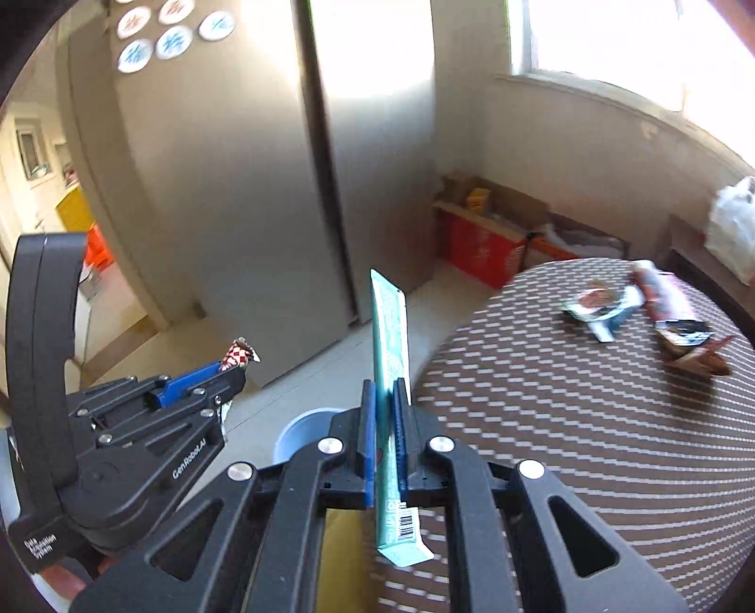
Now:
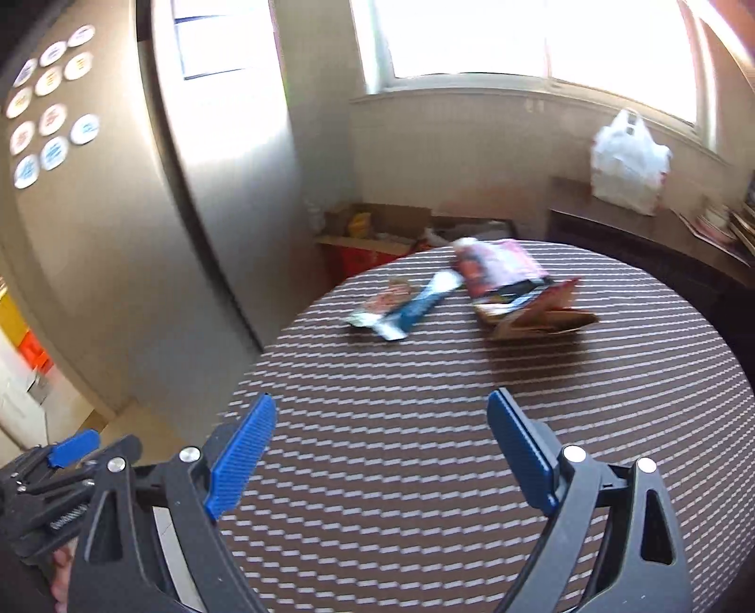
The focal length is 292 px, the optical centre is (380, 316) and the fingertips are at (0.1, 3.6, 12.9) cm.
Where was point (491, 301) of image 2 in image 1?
[670, 329]
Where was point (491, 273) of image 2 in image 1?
[667, 303]
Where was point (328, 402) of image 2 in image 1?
[556, 392]
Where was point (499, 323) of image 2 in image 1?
[686, 355]
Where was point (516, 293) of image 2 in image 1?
[687, 329]
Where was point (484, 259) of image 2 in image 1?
[660, 287]
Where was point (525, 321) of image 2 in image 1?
[701, 359]
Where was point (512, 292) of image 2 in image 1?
[684, 327]
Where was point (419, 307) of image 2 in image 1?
[620, 316]
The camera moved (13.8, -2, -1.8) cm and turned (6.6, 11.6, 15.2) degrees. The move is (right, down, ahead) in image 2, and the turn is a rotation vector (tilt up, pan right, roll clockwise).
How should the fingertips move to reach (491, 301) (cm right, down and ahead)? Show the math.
Same point in image 1: (670, 329)
Lens distortion: too large to triangulate
Depth ≈ 24.4 cm
Right of the camera ≈ 9.8 cm
Down from the camera ≈ -1.4 cm
From the fingertips = (right, down, depth) − fingertips = (9.8, -1.4, 24.4) − (0.1, 3.6, 12.9) = (9.7, -5.0, 11.5) cm
Is that point where the fingertips would close? no
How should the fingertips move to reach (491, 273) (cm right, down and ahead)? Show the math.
Same point in image 1: (667, 303)
Lens distortion: too large to triangulate
Depth ≈ 27.5 cm
Right of the camera ≈ 11.2 cm
Down from the camera ≈ -4.4 cm
From the fingertips = (right, down, depth) − fingertips = (11.2, -4.4, 27.5) − (0.1, 3.6, 12.9) = (11.1, -8.0, 14.6) cm
Is that point where the fingertips would close? no
